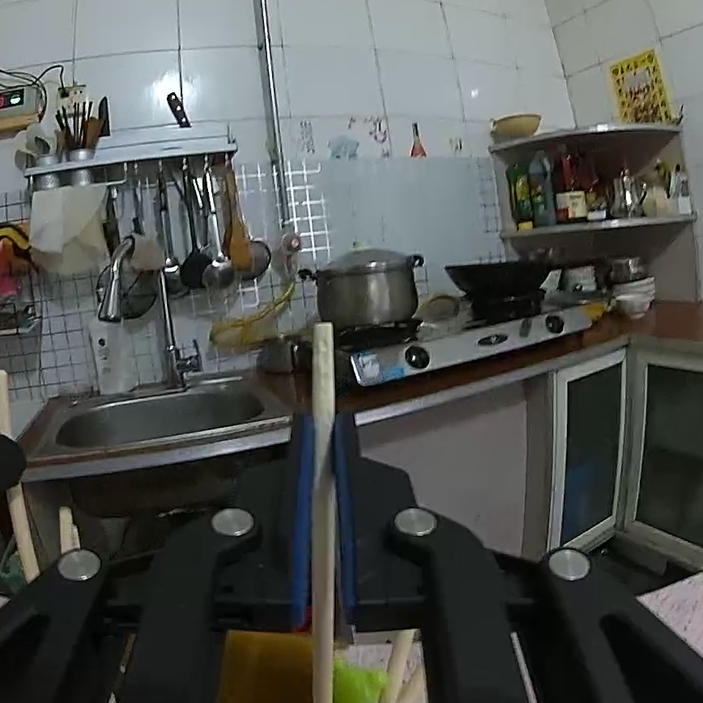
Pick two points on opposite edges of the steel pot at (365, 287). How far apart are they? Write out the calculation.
Real size ≈ 17.4 cm
Edge pixels: (359, 250), (365, 325)
Size in pixels = √((365 - 359)² + (325 - 250)²) = 75 px
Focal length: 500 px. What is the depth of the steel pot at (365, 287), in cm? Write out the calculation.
Distance from the camera = focal length · real size / size in pixels = 500 · 17.4 / 75 = 116.0 cm
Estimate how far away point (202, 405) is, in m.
1.095
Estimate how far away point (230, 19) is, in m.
1.393
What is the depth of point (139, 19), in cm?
129.7
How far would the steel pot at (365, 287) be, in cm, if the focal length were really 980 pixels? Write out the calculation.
Distance from the camera = focal length · real size / size in pixels = 980 · 17.4 / 75 = 227.4 cm
